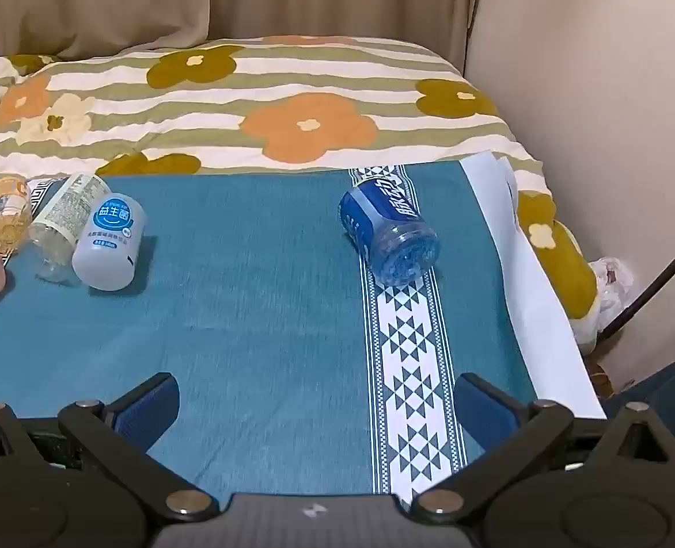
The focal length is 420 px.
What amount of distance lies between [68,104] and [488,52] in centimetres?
129.3

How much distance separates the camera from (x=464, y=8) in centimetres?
122.4

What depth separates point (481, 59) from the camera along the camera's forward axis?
1259mm

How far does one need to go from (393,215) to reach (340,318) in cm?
9.9

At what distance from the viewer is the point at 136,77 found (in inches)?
40.37

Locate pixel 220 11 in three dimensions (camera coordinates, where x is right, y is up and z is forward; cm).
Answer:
(-39.4, 91.7, 125.3)

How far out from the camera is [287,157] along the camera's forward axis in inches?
32.20

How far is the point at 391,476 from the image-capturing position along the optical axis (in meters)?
0.279

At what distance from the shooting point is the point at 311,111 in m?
0.923

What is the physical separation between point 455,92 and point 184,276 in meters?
0.909

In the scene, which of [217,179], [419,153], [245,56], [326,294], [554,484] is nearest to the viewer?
[554,484]

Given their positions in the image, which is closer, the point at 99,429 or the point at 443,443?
the point at 99,429

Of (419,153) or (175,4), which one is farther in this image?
(175,4)

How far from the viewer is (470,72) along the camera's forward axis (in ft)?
4.426

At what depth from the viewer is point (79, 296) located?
36.0cm

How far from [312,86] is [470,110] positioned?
0.392 metres

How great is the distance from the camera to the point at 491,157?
1.642ft

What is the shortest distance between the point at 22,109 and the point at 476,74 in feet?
4.843

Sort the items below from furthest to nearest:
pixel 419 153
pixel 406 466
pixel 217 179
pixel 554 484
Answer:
pixel 419 153, pixel 217 179, pixel 406 466, pixel 554 484

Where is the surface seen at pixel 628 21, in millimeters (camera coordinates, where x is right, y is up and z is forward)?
(603, 512, 608)

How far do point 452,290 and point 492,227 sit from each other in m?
0.100

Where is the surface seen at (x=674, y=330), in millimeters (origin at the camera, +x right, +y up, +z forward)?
(633, -104, 613)
